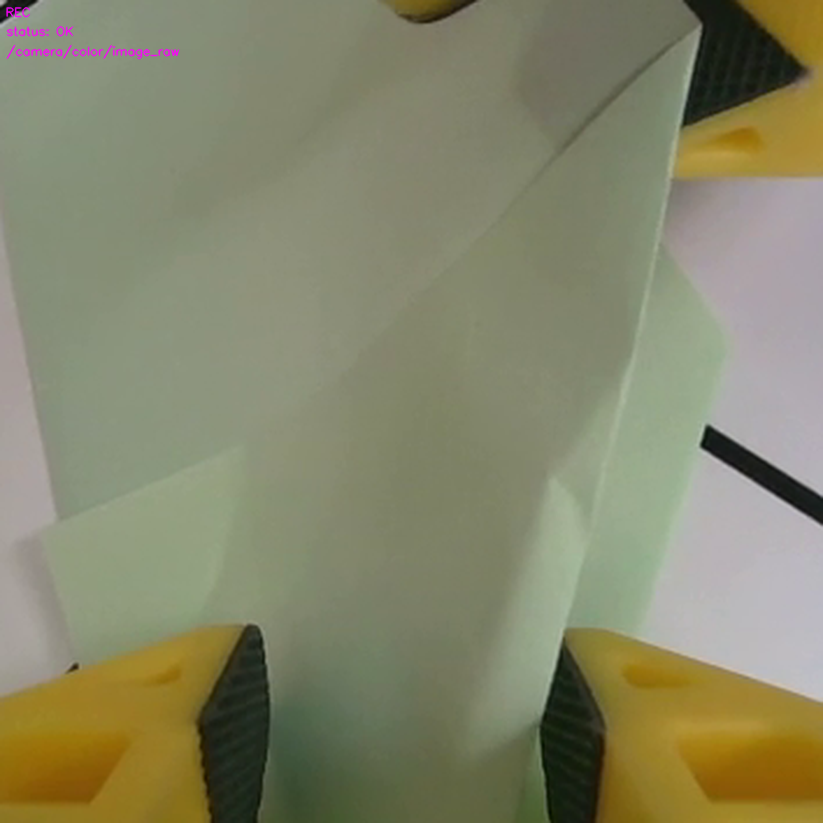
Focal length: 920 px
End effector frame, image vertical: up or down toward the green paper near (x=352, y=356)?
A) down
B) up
B
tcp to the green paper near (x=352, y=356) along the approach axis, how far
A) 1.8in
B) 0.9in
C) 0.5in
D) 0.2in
A
